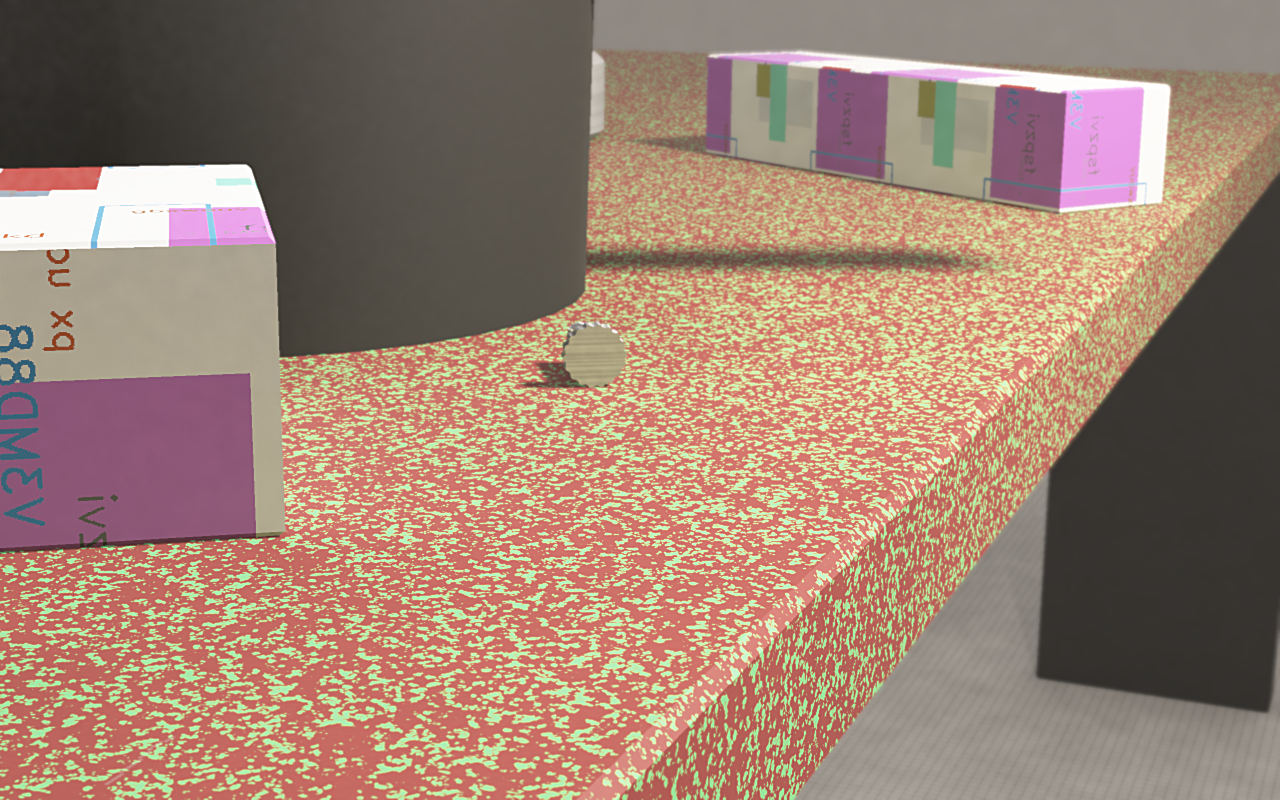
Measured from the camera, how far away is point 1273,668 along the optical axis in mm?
2446

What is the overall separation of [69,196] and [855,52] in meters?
3.87

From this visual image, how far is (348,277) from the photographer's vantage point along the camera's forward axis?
386mm

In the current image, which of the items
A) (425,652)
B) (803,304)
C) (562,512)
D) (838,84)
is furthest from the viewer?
(838,84)

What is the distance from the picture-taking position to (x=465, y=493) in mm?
294

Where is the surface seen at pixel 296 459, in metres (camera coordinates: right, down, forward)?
(-0.055, 0.010, 0.312)

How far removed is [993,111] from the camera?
2.001 feet

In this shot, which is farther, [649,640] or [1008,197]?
[1008,197]

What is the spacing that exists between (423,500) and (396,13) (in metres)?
0.13

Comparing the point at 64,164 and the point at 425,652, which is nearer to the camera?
the point at 425,652

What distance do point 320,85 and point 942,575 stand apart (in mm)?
152

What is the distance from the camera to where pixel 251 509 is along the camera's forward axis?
270mm

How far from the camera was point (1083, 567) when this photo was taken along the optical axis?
2.50 m

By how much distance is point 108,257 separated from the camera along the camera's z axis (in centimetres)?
25.8

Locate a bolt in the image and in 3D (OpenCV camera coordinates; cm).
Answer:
[593, 353], at (-0.9, -0.9, 36.1)

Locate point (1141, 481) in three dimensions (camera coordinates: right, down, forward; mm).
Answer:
(633, 103, 2451)

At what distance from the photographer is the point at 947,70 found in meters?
0.66

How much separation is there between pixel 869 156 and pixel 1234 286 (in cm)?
181.3
